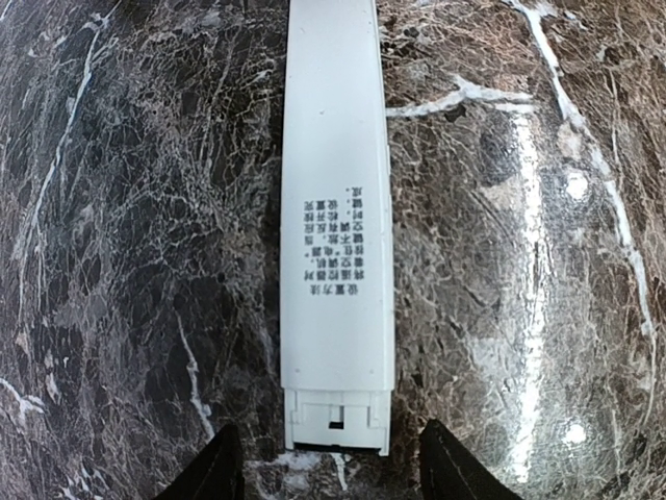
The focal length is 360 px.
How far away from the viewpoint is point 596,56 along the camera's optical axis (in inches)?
4.04

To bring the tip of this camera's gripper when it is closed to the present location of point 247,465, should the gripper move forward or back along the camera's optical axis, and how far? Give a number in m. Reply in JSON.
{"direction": "forward", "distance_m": 0.023}

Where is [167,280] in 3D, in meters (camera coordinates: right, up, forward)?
(-0.061, -0.011, 0.129)

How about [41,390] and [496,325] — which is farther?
[41,390]

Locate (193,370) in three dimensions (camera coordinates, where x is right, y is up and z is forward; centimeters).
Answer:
(-4.9, -4.4, 12.3)

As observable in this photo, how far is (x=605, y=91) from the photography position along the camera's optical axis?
101 mm

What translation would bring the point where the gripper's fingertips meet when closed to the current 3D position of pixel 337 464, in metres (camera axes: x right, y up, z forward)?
(0.002, -0.019, 0.016)

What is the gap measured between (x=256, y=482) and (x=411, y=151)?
0.434 ft

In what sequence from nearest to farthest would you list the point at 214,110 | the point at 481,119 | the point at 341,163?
1. the point at 341,163
2. the point at 481,119
3. the point at 214,110

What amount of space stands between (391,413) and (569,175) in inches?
4.00

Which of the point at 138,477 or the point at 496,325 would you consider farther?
the point at 138,477

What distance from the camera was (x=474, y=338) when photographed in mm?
105

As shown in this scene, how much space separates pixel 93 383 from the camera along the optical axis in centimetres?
13.3

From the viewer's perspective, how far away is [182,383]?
12.3 centimetres

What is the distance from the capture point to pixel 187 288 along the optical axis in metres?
0.13

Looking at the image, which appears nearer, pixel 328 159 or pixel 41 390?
pixel 328 159

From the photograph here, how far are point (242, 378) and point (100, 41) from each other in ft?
0.67

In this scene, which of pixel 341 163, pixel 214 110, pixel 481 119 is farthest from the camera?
pixel 214 110

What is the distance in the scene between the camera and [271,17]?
13.3 cm

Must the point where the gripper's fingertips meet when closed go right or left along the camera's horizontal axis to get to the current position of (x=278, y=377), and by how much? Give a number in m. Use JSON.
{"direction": "left", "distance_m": 0.018}

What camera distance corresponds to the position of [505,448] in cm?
9.8

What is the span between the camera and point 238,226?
0.12 meters

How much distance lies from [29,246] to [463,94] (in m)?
0.22

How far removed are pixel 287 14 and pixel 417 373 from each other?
151mm

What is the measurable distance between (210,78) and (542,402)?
17.8 cm

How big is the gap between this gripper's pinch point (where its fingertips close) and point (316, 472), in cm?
3.0

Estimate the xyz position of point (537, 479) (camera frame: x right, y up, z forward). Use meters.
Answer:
(0.076, -0.081, 0.093)
